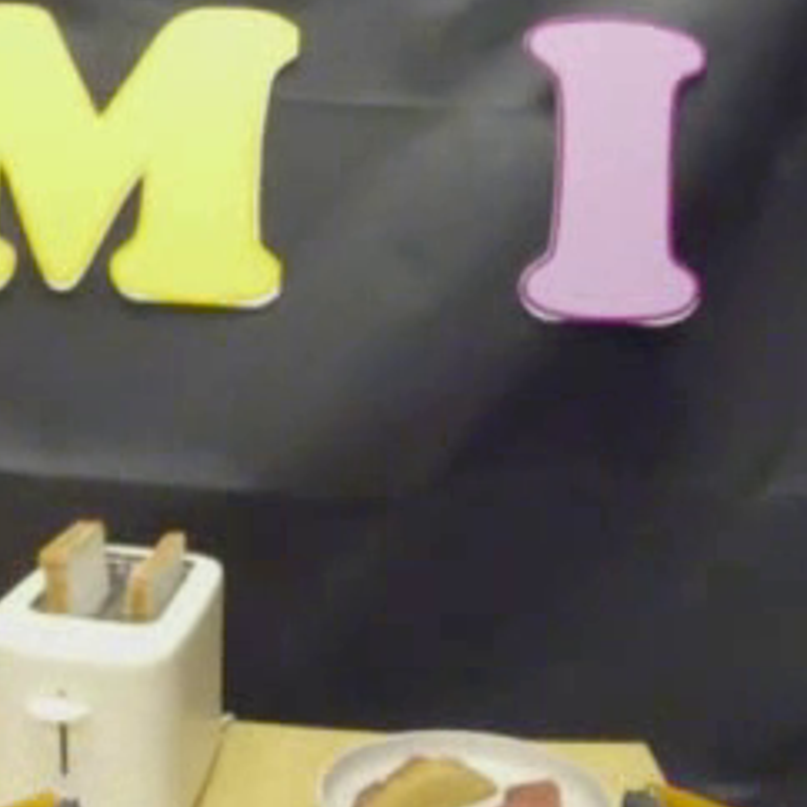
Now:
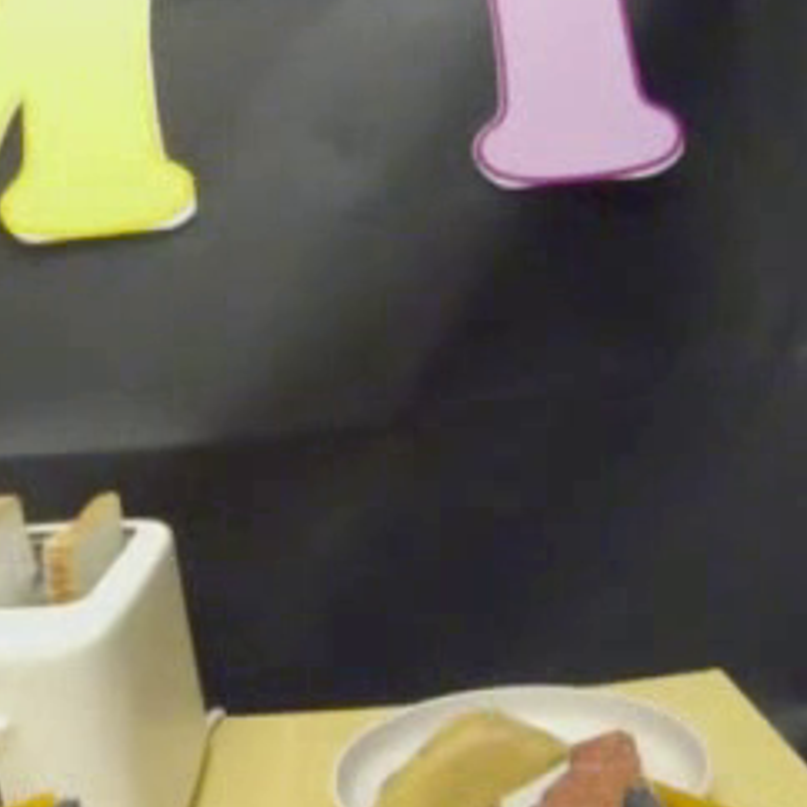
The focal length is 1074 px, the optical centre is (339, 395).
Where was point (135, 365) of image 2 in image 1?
[204, 417]
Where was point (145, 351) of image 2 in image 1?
[215, 407]
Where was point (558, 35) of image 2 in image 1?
[610, 192]
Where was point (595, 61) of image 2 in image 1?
[637, 220]
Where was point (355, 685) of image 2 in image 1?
[345, 711]
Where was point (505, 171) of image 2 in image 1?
[543, 305]
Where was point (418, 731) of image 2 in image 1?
[391, 757]
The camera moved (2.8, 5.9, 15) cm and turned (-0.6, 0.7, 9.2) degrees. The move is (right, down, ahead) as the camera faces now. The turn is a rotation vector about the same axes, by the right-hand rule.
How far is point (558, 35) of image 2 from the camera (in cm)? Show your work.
Same point in image 1: (610, 192)
Lens distortion: too large to triangulate
Depth by eye ≈ 78.9 cm
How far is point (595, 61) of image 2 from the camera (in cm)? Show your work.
Same point in image 1: (637, 220)
Lens distortion: too large to triangulate
Depth by eye ≈ 79.1 cm
